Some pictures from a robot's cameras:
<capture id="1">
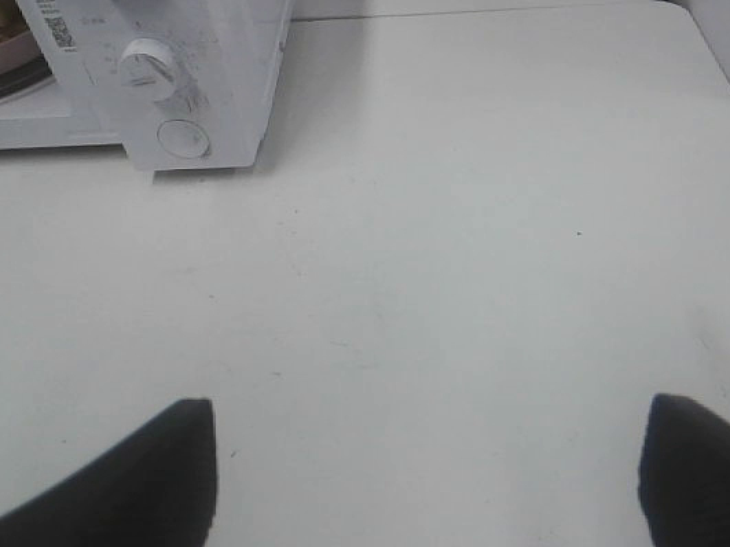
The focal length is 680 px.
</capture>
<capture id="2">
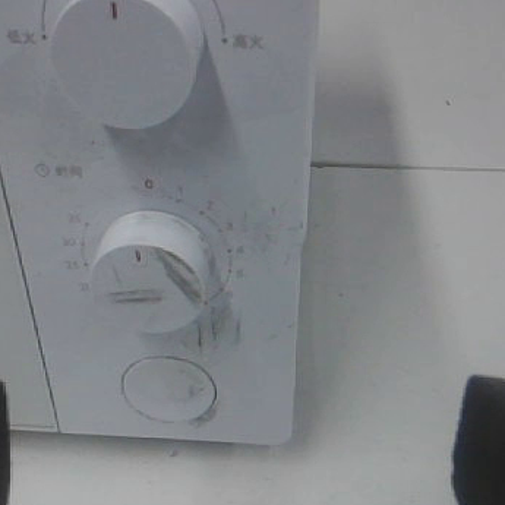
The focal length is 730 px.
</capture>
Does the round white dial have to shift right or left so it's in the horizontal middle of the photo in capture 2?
right

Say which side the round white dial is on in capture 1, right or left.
left

